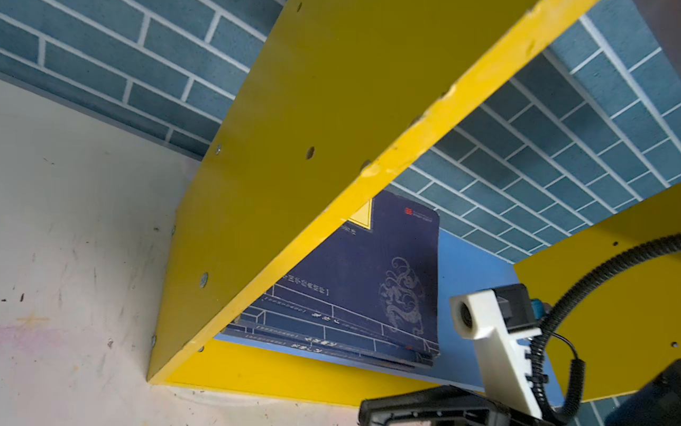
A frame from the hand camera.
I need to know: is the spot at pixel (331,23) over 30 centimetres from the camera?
no

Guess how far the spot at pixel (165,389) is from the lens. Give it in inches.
about 12.1 inches

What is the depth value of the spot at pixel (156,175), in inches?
about 16.6 inches

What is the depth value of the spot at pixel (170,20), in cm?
about 37.8 centimetres

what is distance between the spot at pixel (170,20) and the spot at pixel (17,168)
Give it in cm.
about 21.2 centimetres

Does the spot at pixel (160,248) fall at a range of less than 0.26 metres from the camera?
no

